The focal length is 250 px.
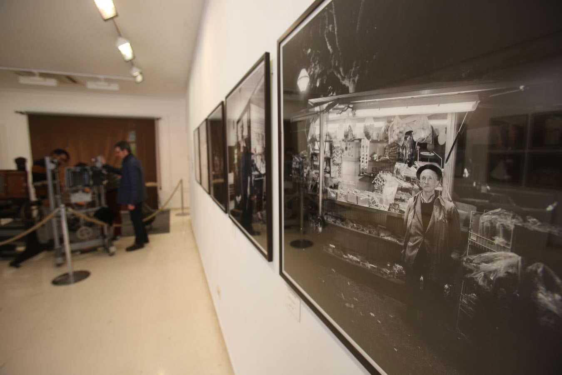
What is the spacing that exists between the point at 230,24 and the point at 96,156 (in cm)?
792

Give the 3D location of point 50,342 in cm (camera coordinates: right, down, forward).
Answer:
(-235, 158, 251)

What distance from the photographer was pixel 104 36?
3838mm

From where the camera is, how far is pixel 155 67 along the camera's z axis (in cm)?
517

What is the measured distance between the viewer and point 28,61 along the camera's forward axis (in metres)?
4.75

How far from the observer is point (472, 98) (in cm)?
33

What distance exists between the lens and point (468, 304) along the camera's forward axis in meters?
0.35

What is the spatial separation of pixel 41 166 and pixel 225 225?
4.94 metres

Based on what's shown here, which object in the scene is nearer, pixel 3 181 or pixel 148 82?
pixel 3 181

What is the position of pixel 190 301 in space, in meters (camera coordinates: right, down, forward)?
(-1.19, 1.48, 3.22)

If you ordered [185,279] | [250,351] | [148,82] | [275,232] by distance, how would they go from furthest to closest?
[148,82]
[185,279]
[250,351]
[275,232]

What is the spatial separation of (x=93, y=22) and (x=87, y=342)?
4.02m

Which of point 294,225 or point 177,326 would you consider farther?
point 177,326

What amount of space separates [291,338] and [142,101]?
8.75 meters

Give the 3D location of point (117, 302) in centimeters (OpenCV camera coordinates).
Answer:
(-211, 148, 319)

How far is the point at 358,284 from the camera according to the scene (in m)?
0.58

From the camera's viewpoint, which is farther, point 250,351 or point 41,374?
point 41,374

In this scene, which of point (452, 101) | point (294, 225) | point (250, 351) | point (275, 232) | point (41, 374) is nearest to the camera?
point (452, 101)

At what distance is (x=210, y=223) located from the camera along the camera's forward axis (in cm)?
316

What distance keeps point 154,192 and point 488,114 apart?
8992mm

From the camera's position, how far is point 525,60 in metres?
0.27

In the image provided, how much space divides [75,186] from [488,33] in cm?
556

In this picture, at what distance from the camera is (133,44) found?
13.5 feet
